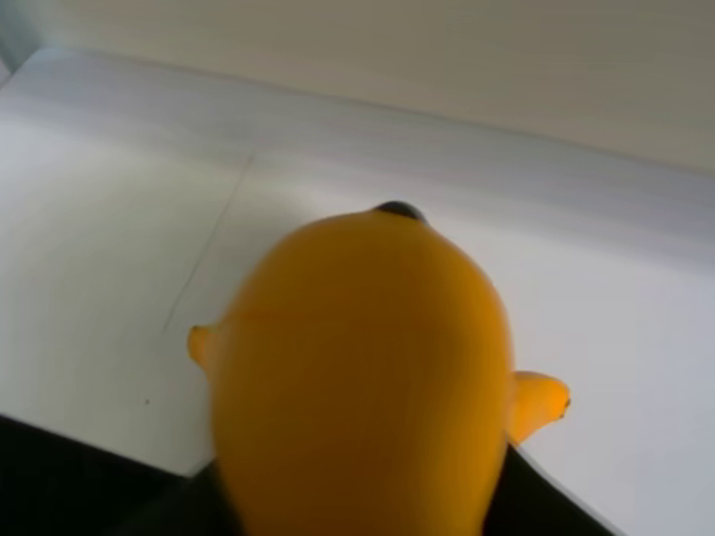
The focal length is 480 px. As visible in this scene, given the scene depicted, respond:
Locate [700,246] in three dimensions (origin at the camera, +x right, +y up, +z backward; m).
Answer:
(0.153, 0.010, -0.220)

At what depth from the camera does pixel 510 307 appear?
0.202 meters

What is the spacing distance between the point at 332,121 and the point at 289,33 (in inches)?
1.91

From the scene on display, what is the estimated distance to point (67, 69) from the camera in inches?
11.27

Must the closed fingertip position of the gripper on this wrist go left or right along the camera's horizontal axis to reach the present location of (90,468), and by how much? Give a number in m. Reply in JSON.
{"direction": "left", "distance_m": 0.095}

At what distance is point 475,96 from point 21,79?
265 mm

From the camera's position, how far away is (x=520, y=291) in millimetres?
206

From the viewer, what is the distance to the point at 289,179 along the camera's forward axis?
0.239 m

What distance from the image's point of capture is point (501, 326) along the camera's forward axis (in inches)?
7.52

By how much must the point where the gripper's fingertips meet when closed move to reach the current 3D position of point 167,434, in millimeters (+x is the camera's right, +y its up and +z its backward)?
(-66, -25, -77)

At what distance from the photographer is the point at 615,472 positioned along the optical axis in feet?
0.554

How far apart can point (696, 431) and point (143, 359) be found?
0.685 feet

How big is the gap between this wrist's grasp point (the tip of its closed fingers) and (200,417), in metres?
0.100

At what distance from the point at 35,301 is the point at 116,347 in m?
0.047

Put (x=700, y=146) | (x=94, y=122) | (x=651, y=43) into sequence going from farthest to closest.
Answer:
(x=94, y=122)
(x=700, y=146)
(x=651, y=43)

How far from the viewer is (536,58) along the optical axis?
222 millimetres

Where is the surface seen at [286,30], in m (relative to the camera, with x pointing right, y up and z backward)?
(-0.036, 0.121, -0.244)

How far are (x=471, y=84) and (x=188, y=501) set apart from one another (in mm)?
227

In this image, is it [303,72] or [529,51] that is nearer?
[529,51]

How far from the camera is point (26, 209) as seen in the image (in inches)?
9.00

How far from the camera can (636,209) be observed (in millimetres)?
230

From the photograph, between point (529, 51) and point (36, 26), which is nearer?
point (529, 51)

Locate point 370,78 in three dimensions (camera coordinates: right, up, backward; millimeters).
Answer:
(6, 100, -255)

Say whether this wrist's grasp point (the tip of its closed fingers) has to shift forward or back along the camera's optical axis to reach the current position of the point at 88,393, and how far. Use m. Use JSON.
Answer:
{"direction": "forward", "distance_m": 0.085}

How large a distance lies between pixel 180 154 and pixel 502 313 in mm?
178

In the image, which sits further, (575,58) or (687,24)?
(575,58)

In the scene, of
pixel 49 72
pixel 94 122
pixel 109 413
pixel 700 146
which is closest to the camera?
pixel 109 413
